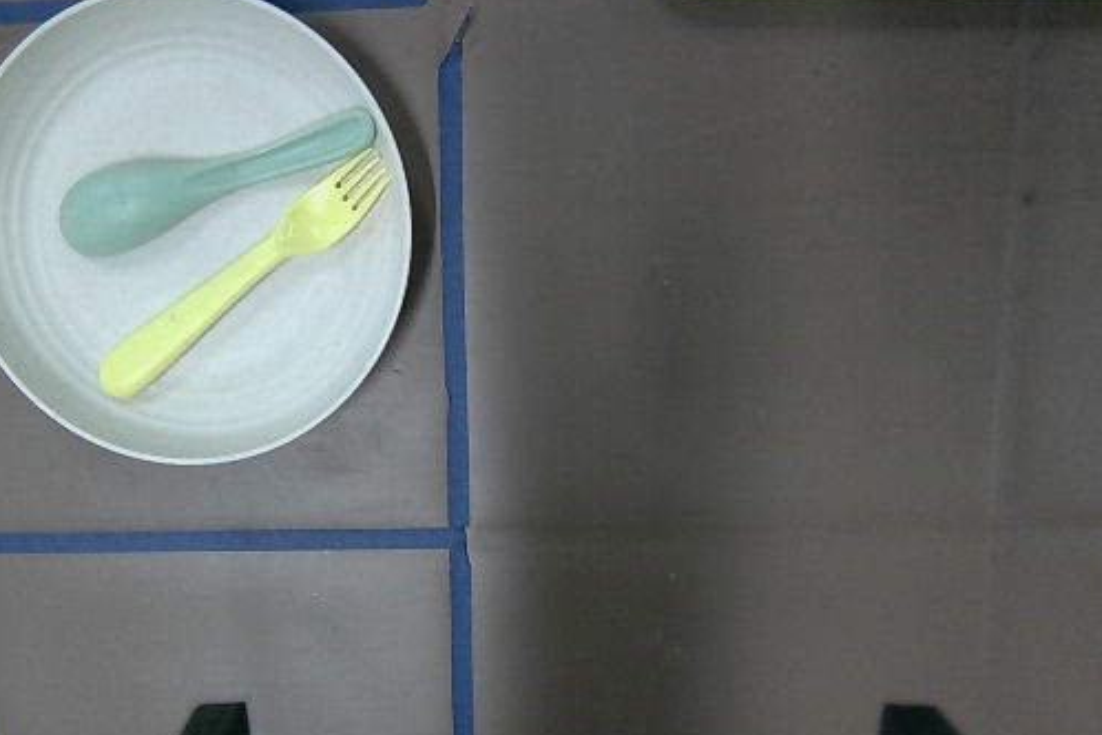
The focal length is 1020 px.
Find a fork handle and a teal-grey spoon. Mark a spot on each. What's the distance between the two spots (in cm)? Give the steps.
Fork handle: pixel (149, 350), depth ≈ 46.0 cm
Teal-grey spoon: pixel (129, 202), depth ≈ 45.5 cm
Gap in the image plane ≈ 6.6 cm
Depth gap = 46.0 − 45.5 = 0.5 cm
Total distance = √(gap in the image plane² + depth gap²) = √(6.6² + 0.5²) = 6.6 cm
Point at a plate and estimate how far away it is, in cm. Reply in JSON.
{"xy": [153, 69], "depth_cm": 45.0}
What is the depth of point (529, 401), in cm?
46.7
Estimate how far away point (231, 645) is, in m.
0.491
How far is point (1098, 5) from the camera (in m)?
0.428
